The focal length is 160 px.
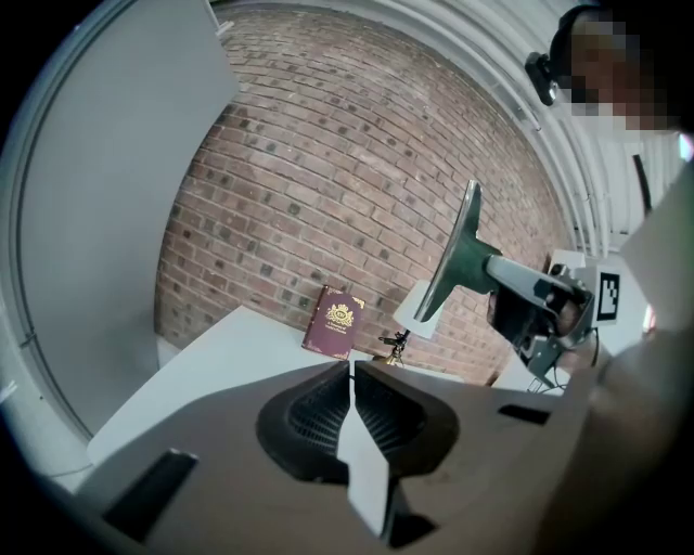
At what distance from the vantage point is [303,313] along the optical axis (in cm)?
60.3

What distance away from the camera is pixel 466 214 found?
15.1 cm

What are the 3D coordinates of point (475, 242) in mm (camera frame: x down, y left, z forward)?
(-41, -143, 155)

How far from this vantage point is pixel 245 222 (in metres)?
0.504

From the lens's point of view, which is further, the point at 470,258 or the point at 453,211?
the point at 453,211

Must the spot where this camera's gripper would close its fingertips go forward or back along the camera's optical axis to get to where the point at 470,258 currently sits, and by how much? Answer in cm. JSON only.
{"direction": "forward", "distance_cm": 5.1}

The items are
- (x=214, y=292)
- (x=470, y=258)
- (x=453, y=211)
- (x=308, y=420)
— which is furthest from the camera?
(x=453, y=211)

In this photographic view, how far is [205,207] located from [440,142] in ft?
3.274

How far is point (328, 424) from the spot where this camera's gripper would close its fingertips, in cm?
5.0

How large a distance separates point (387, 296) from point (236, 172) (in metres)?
0.741

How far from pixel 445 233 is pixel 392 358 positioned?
0.558 meters

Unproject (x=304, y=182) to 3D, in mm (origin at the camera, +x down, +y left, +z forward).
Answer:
(-332, 153, 508)

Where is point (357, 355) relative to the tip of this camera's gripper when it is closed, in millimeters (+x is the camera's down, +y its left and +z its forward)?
(258, -28, 515)

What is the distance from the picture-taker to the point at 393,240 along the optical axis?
1.963 ft

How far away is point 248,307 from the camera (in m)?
0.564

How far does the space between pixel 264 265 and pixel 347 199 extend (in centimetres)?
37.6

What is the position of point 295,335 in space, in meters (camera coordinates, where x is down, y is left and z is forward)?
(0.208, 0.192, 0.559)

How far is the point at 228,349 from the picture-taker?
344 millimetres

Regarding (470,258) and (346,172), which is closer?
(470,258)

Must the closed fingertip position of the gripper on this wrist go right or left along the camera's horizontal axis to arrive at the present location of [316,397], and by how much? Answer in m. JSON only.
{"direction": "left", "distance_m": 0.023}

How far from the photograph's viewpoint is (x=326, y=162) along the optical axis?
503mm

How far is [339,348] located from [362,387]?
0.461 metres

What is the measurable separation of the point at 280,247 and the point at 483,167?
1029mm

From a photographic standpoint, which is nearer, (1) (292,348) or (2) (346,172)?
(1) (292,348)

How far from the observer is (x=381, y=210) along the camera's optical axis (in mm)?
569

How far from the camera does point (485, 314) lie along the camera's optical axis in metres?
0.769

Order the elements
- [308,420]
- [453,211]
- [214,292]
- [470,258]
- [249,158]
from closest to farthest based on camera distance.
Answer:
[308,420] < [470,258] < [249,158] < [214,292] < [453,211]
